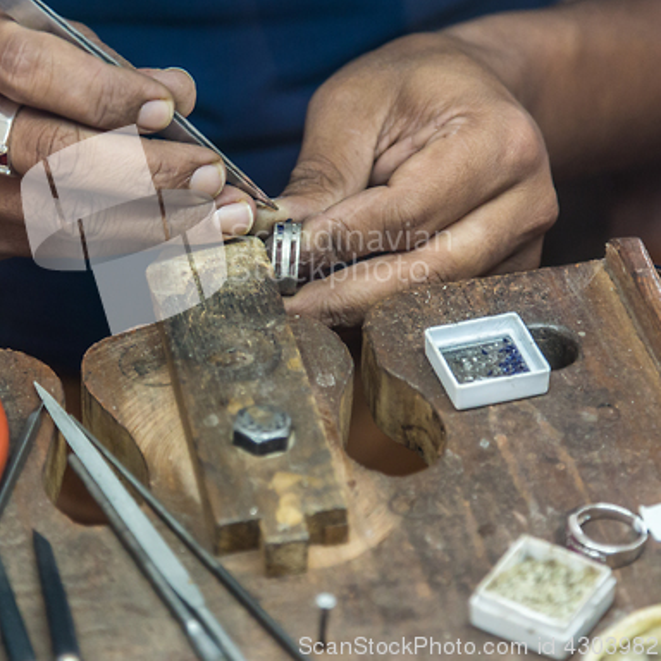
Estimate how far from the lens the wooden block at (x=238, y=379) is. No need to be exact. The wooden block at (x=238, y=379) sits about 0.45m away.
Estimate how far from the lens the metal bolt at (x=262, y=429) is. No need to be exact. The metal bolt at (x=262, y=429) sits about 0.42m away.
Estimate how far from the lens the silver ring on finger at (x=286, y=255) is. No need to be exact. The silver ring on finger at (x=286, y=255) sits about 0.51m away.
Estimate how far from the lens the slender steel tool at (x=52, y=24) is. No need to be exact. The slender steel tool at (x=52, y=24) sits about 0.48m away.
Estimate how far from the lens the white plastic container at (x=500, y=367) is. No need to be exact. The white plastic container at (x=500, y=367) sits about 0.46m away.
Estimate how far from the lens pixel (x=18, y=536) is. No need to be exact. Pixel (x=18, y=536) sits about 0.42m away.
